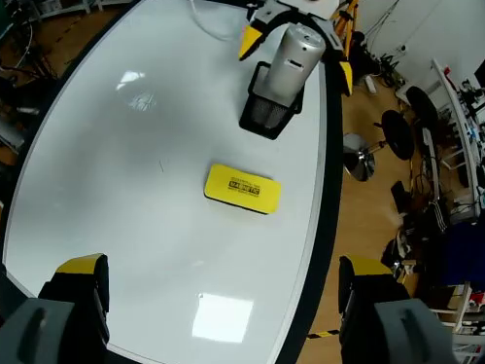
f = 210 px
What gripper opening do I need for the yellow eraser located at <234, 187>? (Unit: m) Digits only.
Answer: 0.048
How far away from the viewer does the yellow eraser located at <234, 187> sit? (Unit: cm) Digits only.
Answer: 29.2
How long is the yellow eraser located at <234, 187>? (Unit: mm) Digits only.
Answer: 107
